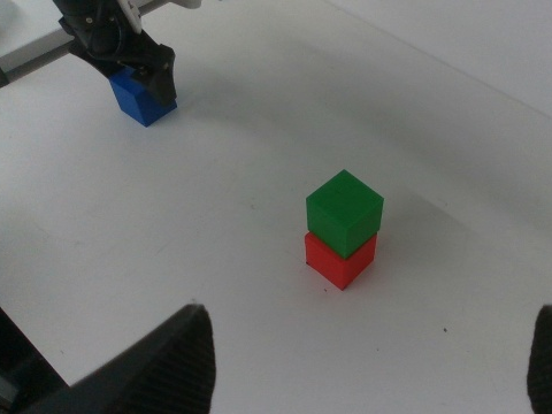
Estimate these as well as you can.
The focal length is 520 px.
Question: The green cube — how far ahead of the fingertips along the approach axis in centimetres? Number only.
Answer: 33

